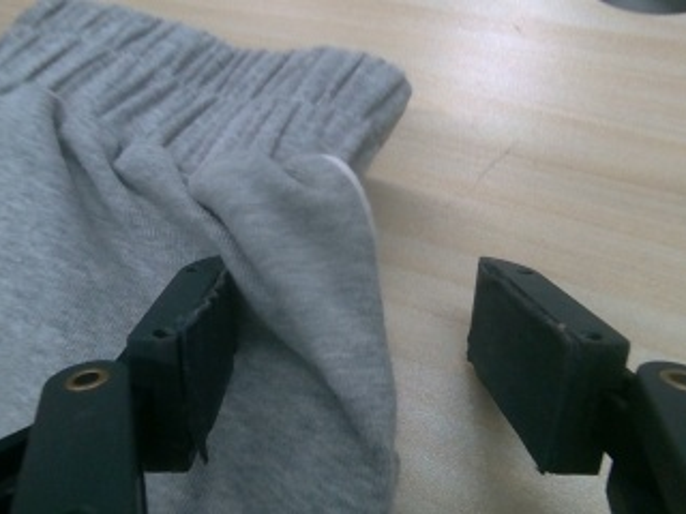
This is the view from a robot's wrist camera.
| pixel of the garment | (18,234) |
